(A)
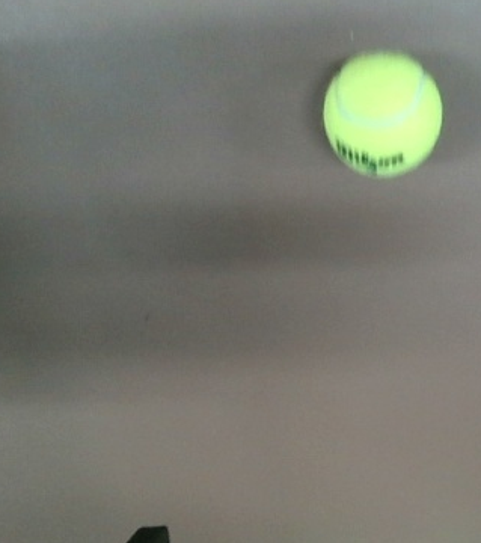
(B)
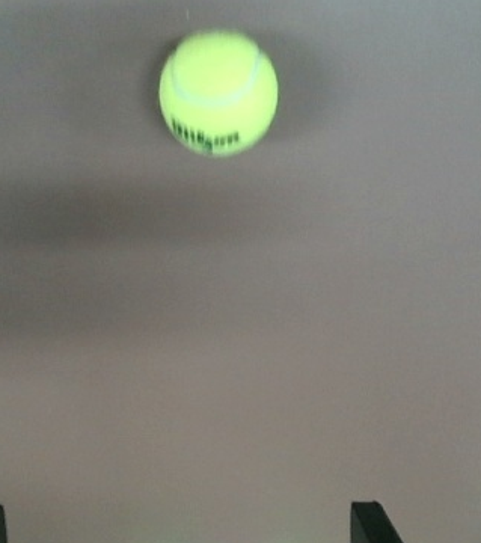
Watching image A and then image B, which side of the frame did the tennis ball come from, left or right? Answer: Right
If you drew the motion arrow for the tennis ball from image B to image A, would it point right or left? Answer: Right
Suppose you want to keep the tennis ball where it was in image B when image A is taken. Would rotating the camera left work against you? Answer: Yes
